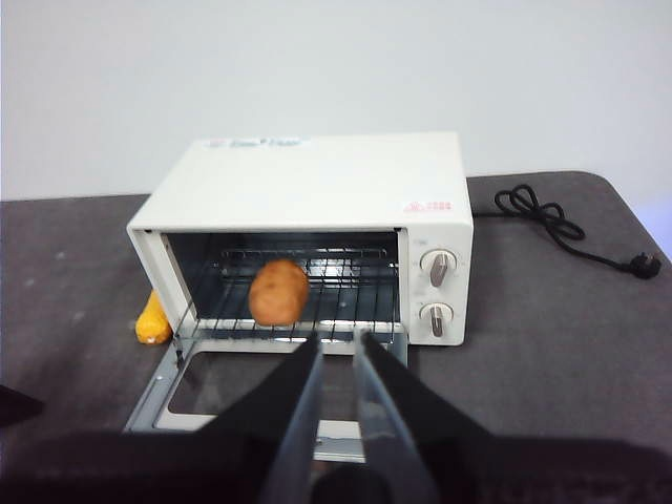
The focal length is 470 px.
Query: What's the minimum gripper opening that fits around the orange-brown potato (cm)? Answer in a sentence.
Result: My estimate is 6.4 cm.
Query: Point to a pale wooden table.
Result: I don't see a pale wooden table.
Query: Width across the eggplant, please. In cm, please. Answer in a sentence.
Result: I can't find the eggplant in this picture.
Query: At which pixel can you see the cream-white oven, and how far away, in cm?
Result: [327, 173], 55.7 cm
